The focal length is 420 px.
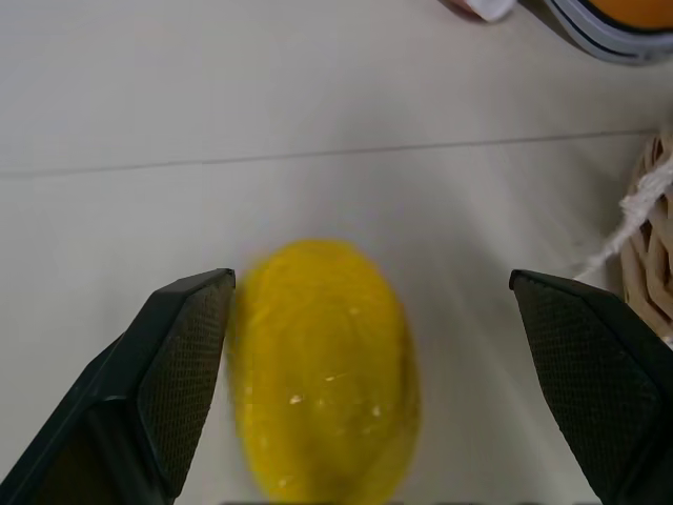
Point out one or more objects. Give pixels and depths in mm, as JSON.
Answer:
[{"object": "lemon", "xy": [324, 369], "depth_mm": 84}]

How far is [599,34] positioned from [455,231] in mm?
173

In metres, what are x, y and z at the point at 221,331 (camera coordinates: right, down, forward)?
(-0.023, 0.016, 0.083)

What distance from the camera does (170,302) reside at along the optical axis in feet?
0.240

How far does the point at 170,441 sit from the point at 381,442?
0.130 ft

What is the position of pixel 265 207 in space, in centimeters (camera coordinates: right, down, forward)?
(-3.0, -2.0, 17.6)

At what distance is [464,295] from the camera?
147 mm

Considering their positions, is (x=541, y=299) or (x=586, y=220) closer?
(x=541, y=299)

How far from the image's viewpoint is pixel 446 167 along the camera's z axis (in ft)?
0.629

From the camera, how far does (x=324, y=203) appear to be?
0.581 ft

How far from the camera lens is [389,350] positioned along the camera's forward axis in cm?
8.9

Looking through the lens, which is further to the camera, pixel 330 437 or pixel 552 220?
pixel 552 220

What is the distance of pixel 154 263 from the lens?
15.8 centimetres

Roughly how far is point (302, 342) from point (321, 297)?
1.1 centimetres

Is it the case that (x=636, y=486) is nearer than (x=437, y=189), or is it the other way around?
(x=636, y=486)

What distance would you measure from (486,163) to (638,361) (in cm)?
14.8

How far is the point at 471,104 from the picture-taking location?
0.726 feet

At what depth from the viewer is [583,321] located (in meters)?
0.073
